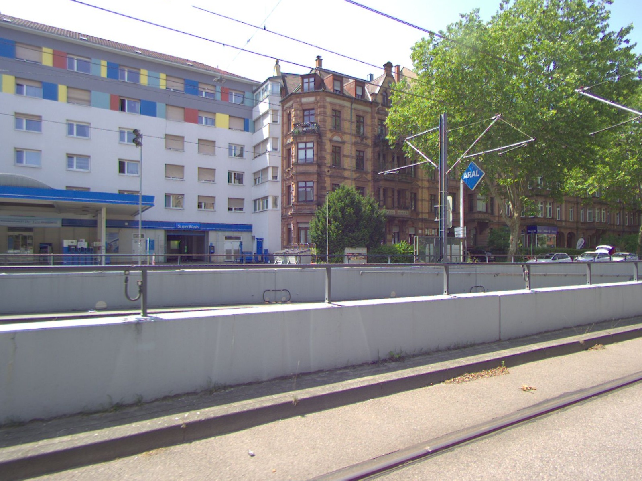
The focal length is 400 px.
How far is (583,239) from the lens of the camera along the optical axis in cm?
6288

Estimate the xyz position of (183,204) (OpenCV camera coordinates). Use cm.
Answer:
(-1372, -346, 3926)

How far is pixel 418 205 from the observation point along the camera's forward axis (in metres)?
44.2

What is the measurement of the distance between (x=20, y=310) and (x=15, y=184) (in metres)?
18.5

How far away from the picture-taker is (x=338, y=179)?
38173 mm

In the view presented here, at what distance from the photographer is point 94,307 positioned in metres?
10.0

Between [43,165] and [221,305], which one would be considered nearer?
[221,305]

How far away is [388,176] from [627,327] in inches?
1329

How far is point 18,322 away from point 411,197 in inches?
1576

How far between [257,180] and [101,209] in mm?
17581

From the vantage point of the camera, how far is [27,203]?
3107 cm

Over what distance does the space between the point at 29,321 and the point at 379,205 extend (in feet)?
110

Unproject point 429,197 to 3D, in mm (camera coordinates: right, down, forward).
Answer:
(12327, -4782, 45336)

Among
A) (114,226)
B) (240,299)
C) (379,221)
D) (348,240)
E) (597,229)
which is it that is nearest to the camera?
(240,299)

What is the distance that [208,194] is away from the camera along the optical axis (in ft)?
134

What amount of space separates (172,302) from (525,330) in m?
8.83

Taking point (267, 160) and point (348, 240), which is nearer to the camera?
point (348, 240)

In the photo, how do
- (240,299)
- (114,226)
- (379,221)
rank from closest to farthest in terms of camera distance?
1. (240,299)
2. (379,221)
3. (114,226)

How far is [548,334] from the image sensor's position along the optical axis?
6.48m

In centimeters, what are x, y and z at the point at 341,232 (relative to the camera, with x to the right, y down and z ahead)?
(157, -61, 3124)

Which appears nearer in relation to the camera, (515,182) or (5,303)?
(5,303)

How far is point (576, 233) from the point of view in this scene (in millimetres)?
61877

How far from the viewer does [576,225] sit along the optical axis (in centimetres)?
6157
